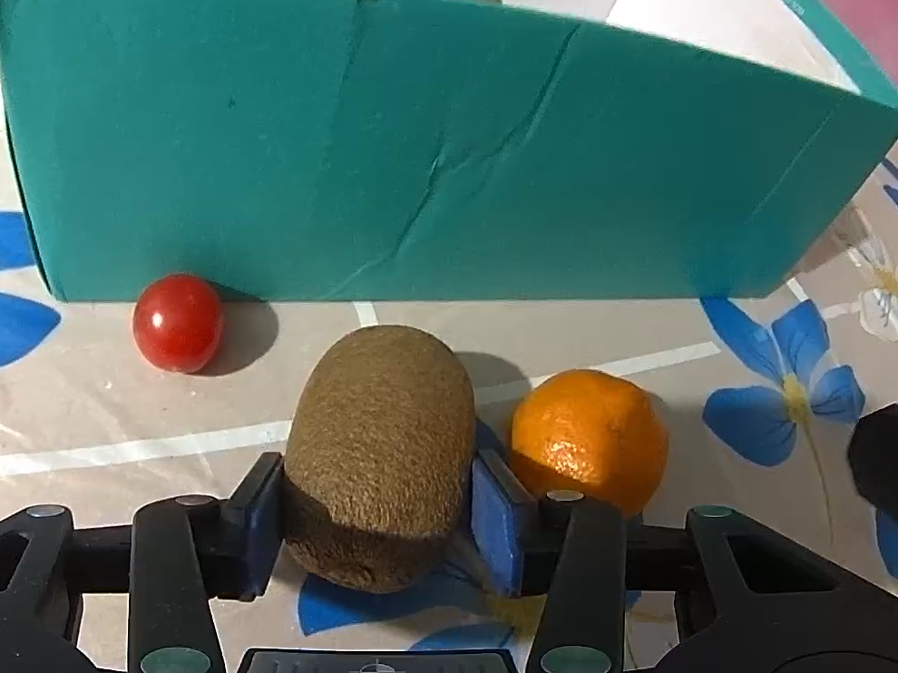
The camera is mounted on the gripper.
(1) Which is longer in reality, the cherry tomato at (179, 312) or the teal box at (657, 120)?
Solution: teal box
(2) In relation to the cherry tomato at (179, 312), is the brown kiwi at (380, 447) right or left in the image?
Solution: right
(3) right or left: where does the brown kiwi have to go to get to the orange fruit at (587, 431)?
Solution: right
